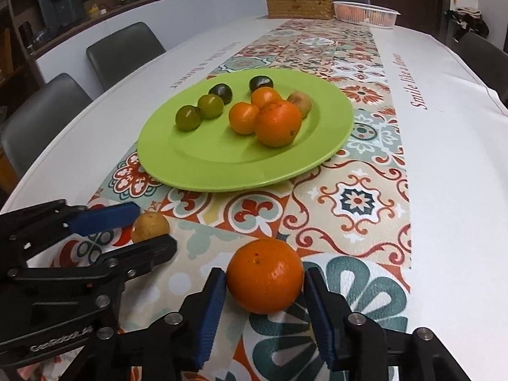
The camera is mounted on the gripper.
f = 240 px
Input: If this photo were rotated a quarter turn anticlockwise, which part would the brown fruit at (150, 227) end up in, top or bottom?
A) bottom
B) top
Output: A
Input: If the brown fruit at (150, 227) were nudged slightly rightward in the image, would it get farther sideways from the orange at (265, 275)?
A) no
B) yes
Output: A
